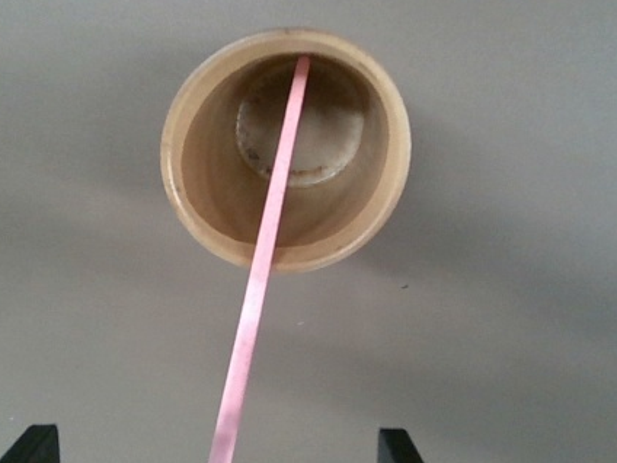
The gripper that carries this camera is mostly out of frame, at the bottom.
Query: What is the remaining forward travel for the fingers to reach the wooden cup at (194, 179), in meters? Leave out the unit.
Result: 0.055
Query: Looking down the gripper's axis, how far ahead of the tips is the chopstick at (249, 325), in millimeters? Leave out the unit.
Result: 21
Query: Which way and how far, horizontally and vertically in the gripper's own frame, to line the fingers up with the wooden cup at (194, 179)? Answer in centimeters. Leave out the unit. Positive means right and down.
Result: -1.4, -7.6
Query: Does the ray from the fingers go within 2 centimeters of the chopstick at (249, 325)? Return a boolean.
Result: False
